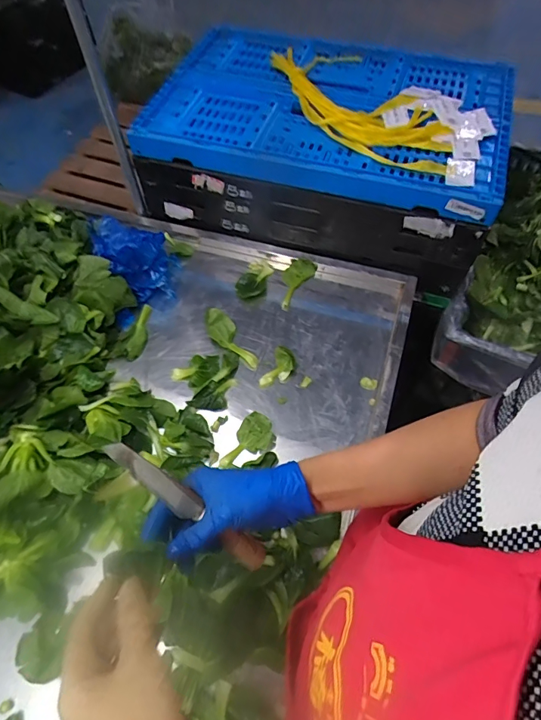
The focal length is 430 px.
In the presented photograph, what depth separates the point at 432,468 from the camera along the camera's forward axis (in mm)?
400

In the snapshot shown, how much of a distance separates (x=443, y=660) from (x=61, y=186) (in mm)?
1964

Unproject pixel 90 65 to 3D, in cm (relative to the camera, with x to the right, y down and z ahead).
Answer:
(-25.2, -41.3, 59.8)

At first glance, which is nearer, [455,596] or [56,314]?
[455,596]

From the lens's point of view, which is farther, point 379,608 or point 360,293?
point 360,293

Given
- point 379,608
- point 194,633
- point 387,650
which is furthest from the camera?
point 194,633

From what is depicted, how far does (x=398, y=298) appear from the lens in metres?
0.733

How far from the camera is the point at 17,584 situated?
47.9cm

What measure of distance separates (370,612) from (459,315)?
55.2 centimetres

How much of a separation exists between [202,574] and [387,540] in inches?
12.15

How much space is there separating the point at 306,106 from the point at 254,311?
1.096 feet

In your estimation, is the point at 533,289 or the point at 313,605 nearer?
the point at 313,605

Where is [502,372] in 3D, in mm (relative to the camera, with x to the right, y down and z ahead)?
(381, 20, 700)

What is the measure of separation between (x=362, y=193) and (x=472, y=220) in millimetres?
159

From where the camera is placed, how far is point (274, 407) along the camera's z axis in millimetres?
639

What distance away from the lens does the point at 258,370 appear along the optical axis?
2.189 ft

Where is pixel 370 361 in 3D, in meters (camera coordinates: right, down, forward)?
(0.155, 0.003, 0.661)

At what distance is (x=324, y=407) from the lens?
635mm

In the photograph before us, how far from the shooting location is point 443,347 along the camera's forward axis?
716 millimetres

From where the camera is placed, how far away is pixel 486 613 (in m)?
0.189

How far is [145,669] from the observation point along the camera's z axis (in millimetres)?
292

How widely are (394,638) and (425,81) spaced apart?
79.4 centimetres

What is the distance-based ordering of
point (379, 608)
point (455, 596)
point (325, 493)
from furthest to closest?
1. point (325, 493)
2. point (379, 608)
3. point (455, 596)
